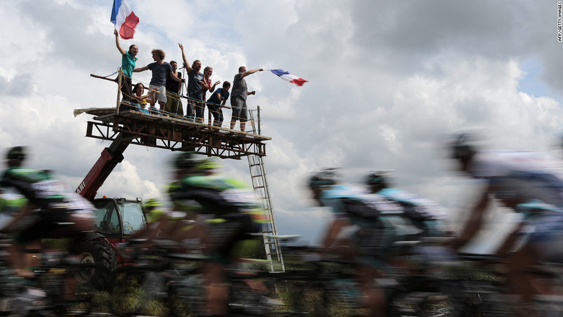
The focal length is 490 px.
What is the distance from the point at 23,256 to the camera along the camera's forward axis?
20.3 feet

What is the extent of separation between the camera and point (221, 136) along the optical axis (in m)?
16.2

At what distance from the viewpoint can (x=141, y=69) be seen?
46.1 feet

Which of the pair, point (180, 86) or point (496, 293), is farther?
point (180, 86)

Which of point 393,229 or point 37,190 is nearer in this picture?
point 393,229

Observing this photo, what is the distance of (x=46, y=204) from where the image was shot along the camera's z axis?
5969 mm

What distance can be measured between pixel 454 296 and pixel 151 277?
3605 millimetres

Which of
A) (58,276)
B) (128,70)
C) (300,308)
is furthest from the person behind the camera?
(128,70)

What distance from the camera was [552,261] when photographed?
403 cm

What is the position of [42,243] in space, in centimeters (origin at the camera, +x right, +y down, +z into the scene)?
(-311, 111, 638)

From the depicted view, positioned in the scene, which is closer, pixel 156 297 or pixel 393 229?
pixel 393 229

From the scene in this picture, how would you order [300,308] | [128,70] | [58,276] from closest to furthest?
1. [300,308]
2. [58,276]
3. [128,70]

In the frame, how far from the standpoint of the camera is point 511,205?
4.29m

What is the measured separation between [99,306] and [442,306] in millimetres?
4404

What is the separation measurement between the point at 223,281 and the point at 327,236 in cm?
121

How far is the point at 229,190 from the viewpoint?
5098mm

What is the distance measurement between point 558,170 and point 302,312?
2.90 m

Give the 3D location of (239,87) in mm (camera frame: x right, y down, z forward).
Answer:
(-1381, -2372, 16234)

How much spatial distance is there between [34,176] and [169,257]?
6.48ft

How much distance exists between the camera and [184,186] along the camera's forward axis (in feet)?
16.9

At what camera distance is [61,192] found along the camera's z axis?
6117mm

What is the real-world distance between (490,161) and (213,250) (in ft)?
9.34

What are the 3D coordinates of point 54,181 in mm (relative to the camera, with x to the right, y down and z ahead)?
(-2868, 287, 6195)
